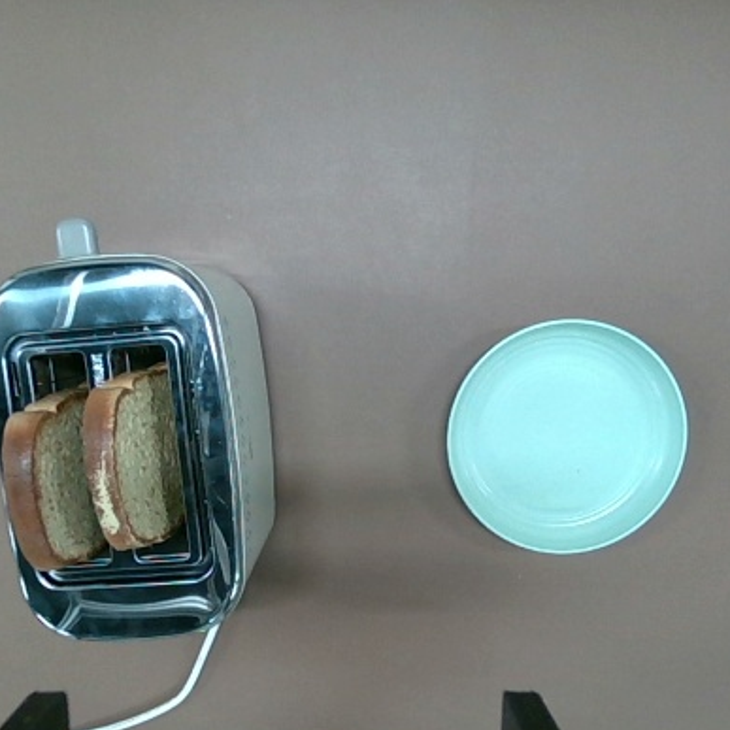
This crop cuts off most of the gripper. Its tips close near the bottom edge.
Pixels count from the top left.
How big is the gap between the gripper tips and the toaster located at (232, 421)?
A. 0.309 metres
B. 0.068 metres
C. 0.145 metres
A.
